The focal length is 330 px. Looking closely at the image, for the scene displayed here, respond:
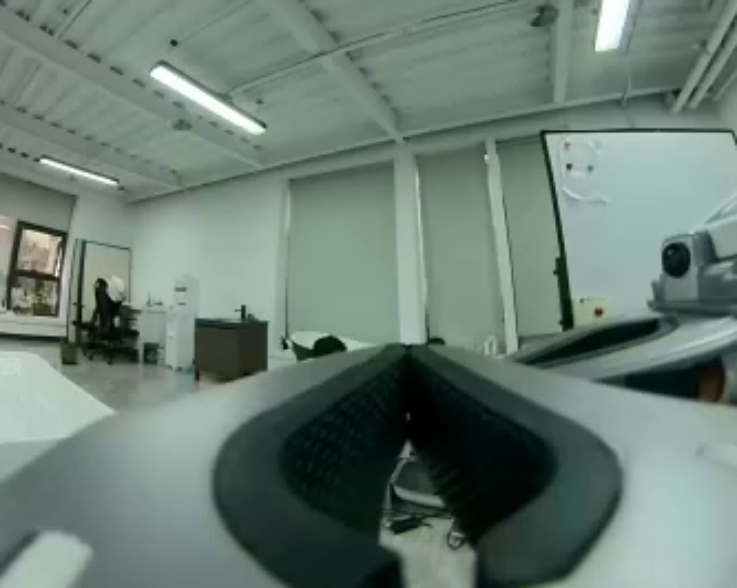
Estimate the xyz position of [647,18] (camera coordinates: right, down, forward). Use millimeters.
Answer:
(2041, -1863, 1358)

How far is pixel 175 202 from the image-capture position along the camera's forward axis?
16.295ft

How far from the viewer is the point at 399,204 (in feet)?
11.044

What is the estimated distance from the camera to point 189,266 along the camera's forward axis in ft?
15.583

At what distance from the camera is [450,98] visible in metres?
2.685

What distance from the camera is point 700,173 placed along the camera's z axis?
3.322ft

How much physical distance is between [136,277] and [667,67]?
786.5 cm

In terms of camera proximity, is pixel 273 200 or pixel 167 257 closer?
pixel 273 200

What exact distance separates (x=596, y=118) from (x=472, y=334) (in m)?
2.424

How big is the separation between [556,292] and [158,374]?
4607 millimetres

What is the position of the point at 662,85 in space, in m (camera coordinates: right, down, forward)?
(2.633, -1.684, 1.884)

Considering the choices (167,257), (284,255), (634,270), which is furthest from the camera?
(167,257)

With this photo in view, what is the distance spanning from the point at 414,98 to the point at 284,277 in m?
2.555

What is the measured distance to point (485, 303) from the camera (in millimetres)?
3096

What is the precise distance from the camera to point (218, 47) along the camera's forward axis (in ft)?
6.479

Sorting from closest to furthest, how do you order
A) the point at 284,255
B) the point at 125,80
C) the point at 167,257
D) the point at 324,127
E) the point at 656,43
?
1. the point at 656,43
2. the point at 125,80
3. the point at 324,127
4. the point at 284,255
5. the point at 167,257

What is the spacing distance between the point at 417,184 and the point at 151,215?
471.4 cm

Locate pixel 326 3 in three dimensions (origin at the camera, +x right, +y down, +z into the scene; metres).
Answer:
(-0.329, -1.812, 1.598)

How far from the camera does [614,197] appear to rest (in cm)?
112.2

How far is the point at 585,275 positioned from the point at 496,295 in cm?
193.6

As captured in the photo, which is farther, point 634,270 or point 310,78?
point 310,78

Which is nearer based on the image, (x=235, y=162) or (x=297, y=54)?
(x=297, y=54)

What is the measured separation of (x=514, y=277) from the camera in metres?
2.957
